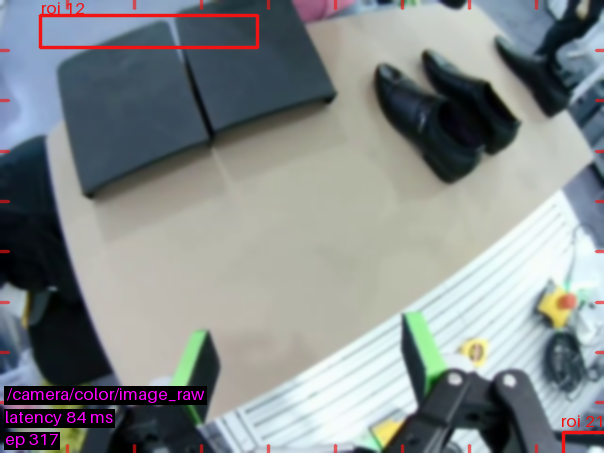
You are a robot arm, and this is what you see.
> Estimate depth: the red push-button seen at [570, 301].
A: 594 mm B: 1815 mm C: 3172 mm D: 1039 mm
A
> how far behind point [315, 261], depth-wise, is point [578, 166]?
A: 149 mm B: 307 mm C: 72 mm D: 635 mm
A
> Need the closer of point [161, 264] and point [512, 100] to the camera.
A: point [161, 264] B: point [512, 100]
A
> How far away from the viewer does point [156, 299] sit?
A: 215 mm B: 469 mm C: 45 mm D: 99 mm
B
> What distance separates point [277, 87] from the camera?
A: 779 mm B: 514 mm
B
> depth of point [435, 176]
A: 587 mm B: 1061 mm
A
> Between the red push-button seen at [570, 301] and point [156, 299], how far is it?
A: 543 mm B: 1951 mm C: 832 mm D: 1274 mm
C
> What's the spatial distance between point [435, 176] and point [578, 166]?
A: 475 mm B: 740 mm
A
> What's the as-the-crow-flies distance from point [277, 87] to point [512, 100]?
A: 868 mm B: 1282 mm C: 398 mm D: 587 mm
D
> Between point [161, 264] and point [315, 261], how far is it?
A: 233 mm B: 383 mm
A
